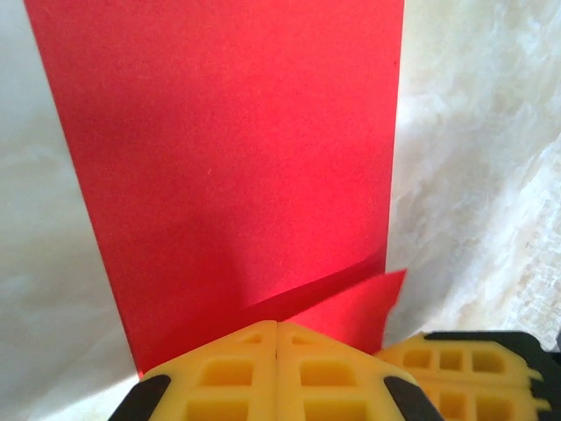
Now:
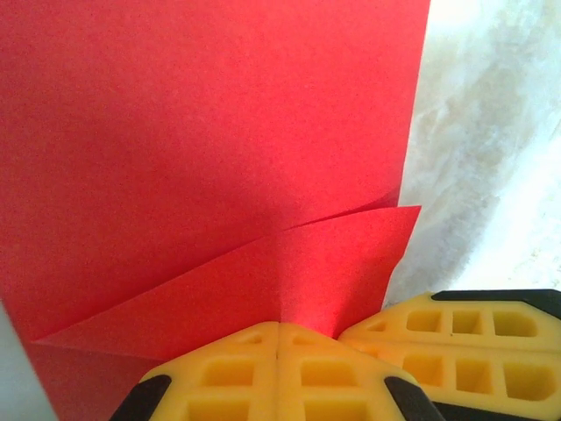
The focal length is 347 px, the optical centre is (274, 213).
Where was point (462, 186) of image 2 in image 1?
[442, 239]
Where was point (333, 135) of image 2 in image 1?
[330, 226]
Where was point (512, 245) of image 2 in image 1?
[499, 277]
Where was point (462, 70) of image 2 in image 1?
[430, 159]
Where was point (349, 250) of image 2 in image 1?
[347, 302]
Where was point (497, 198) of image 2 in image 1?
[477, 243]
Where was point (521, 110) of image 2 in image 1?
[488, 173]
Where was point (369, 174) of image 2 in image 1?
[360, 246]
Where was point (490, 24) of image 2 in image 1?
[449, 123]
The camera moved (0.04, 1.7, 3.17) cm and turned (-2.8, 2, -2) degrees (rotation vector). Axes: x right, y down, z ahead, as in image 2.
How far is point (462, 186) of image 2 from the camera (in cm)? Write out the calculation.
Match in image 1: (442, 239)
Lens distortion: small
With the camera's turn undone = (442, 239) rotated by (2.8, -2, 2) degrees = (426, 227)
Parallax in y = 227 − 186 = 41 px
Pixels from centre = 227 − 213 = 14 px
Depth = (focal length × move down − pixels from centre × move ahead) / parallax = (347 × 1.7 − 14 × 3.17) / 41 = (589.9 − 44.38) / 41 = 545.52 / 41 = 13.3 cm
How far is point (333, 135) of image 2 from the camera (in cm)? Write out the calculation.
Match in image 1: (330, 226)
Lens distortion: small
With the camera's turn undone = (330, 226) rotated by (2.8, -2, 2) degrees = (317, 211)
Parallax in y = 211 − 135 = 76 px
Pixels from centre = 211 − 213 = -2 px
Depth = (focal length × move down − pixels from centre × move ahead) / parallax = (347 × 1.7 − (-2) × 3.17) / 76 = (589.9 − (-6.34)) / 76 = 596.24 / 76 = 7.8 cm
